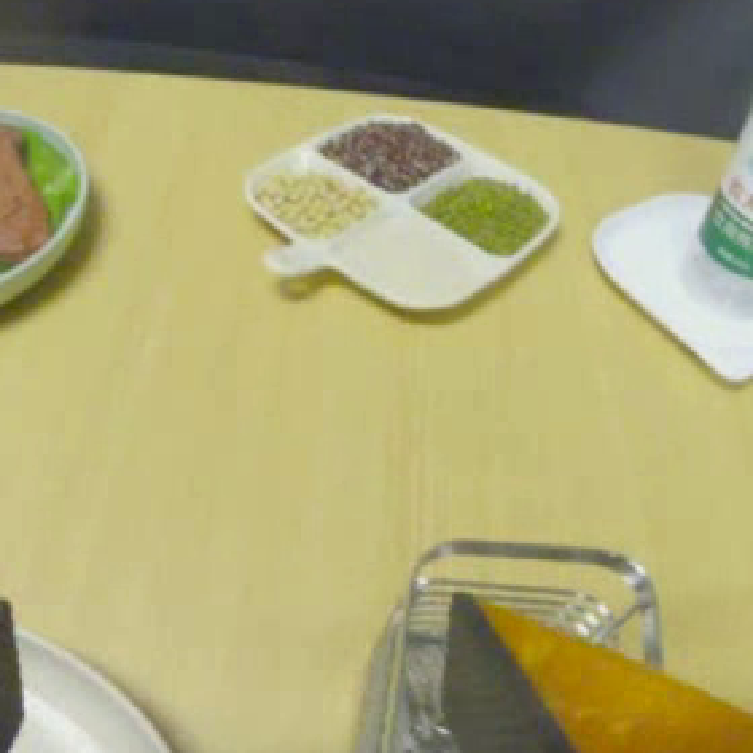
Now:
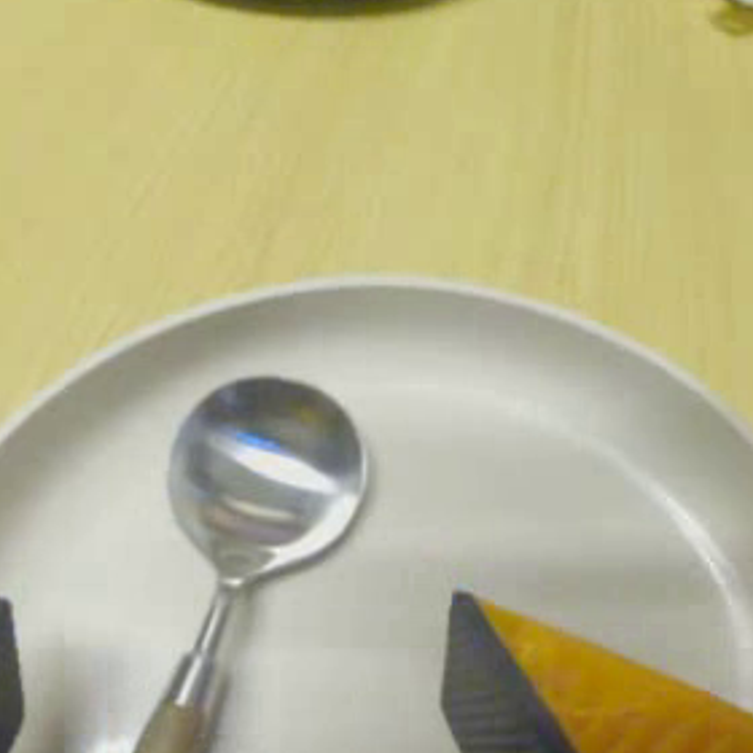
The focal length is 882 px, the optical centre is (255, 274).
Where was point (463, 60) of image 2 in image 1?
[31, 378]
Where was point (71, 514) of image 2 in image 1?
out of view
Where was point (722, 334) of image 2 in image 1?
[203, 617]
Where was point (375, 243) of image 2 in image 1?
out of view
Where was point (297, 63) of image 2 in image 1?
out of view
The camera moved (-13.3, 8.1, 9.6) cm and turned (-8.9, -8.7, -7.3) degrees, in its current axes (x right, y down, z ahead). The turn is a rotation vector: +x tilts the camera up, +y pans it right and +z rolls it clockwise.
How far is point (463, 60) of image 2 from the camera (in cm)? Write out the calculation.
Same point in image 1: (31, 378)
Lens distortion: too large to triangulate
Depth by eye ≈ 34.0 cm
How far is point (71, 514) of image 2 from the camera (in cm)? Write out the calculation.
Same point in image 1: out of view, so can't triangulate
Depth by eye ≈ 19.7 cm
